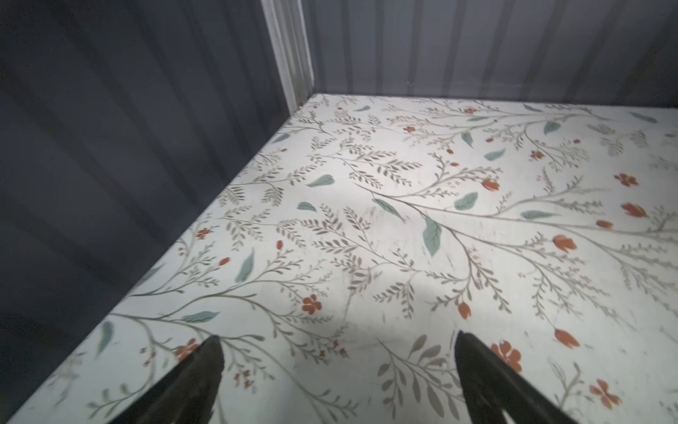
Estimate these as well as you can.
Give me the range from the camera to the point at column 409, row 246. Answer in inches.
About 7.9 in.
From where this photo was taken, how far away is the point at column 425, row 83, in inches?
About 15.9 in.
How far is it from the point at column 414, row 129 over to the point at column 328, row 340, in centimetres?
About 26.5 cm.
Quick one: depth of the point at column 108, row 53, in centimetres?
About 21.0 cm.
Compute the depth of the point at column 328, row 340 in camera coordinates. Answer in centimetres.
About 16.1 cm.
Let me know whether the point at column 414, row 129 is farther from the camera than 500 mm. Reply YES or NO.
NO.
